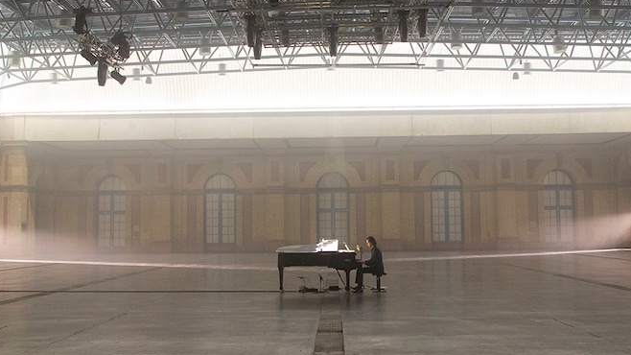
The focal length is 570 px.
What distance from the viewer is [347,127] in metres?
26.7

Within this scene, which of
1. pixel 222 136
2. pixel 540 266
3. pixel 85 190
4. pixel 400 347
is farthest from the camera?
pixel 85 190

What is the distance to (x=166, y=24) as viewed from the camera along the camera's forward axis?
67.3 ft

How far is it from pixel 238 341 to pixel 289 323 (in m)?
1.28

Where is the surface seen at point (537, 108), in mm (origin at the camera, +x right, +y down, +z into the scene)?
(10415, -3214, 26421)

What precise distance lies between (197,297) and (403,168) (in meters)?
21.4

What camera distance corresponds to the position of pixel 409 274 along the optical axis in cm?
1540

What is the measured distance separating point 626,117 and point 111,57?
22.9 m

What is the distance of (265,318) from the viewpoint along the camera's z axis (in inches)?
323

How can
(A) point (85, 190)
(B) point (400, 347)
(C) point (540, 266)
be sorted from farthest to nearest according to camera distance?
(A) point (85, 190), (C) point (540, 266), (B) point (400, 347)

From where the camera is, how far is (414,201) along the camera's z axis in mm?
30641

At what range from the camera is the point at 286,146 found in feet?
96.6

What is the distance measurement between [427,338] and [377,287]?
15.7ft

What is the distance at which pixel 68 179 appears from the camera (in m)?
32.0

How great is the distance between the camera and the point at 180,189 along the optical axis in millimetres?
31443

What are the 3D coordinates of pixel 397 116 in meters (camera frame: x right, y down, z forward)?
(3.84, -2.84, 26.49)

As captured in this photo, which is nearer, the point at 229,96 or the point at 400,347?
the point at 400,347

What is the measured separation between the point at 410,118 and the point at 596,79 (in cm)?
1000

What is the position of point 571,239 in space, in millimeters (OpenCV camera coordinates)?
(13893, 3365, 30496)

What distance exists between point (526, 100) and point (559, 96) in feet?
5.50

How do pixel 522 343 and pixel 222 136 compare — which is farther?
pixel 222 136

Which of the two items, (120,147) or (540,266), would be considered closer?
(540,266)

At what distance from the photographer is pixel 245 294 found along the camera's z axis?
1120cm
